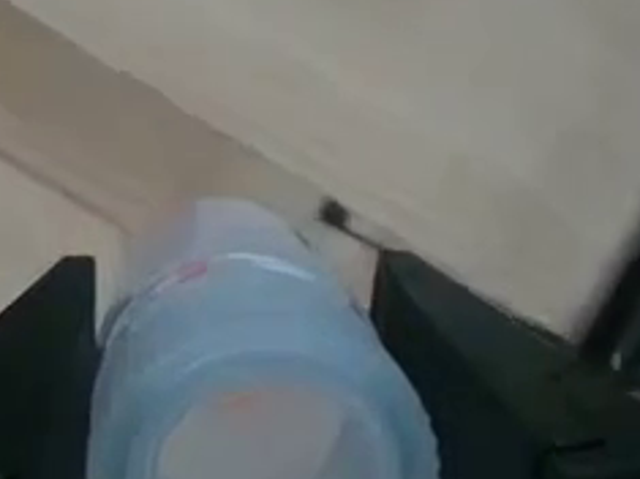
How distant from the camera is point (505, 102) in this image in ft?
1.248

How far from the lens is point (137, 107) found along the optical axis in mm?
325

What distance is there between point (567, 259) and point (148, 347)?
1.128 ft

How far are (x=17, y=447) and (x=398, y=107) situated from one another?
0.314 m

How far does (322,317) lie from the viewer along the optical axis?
0.286ft

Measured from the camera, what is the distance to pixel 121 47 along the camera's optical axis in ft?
1.042

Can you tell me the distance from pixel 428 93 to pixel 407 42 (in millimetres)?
23

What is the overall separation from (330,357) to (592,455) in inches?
0.93

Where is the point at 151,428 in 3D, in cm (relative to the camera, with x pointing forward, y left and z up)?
(8.0, 1.5, -1.7)

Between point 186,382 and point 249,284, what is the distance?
14 mm

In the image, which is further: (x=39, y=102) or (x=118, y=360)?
(x=39, y=102)

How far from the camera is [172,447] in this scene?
0.267 feet

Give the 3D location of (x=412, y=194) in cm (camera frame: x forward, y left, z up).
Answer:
(37.4, -3.6, 1.9)

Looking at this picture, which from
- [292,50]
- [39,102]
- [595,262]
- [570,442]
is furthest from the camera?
[595,262]

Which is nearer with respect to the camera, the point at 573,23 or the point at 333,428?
the point at 333,428

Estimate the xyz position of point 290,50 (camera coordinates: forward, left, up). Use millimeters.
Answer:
(342, 12, 73)

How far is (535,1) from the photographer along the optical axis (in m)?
0.376

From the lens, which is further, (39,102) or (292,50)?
(292,50)

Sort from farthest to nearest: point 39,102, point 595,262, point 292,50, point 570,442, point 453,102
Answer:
1. point 595,262
2. point 453,102
3. point 292,50
4. point 39,102
5. point 570,442

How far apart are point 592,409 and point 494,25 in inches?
12.43

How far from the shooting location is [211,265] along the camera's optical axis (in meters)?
0.094

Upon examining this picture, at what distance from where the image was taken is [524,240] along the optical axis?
0.398 metres

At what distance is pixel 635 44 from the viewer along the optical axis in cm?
39.6
